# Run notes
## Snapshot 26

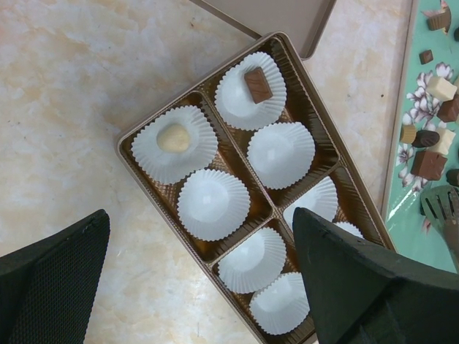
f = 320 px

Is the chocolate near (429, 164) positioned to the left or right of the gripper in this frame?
right

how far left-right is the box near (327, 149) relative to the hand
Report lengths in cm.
right 14.3

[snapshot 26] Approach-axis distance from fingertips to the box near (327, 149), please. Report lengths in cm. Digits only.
17.2

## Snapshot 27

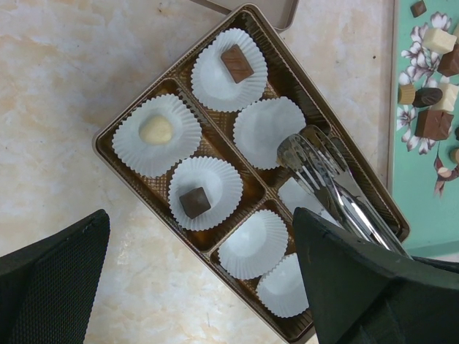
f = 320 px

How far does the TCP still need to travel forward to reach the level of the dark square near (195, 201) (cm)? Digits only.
11.6

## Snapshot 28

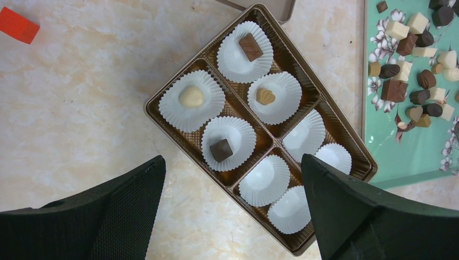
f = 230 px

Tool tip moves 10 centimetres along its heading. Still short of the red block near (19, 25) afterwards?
yes

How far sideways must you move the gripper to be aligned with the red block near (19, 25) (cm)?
left 23.4

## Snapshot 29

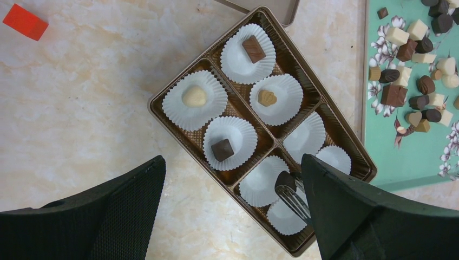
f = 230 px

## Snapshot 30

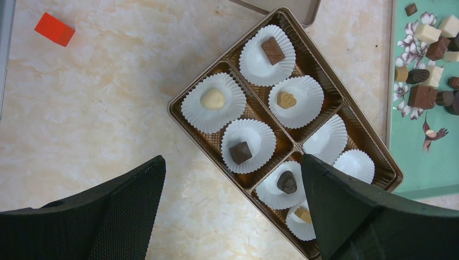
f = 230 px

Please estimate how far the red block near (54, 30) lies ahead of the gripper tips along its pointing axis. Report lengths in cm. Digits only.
18.3

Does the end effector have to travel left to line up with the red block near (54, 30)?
yes

